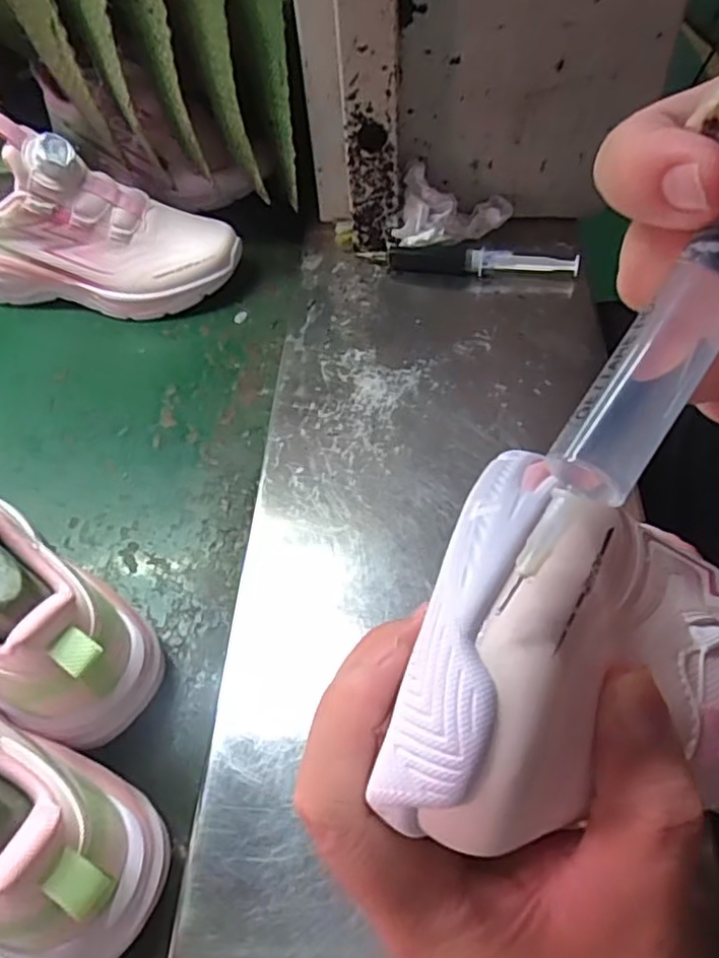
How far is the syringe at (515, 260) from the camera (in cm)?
54.2
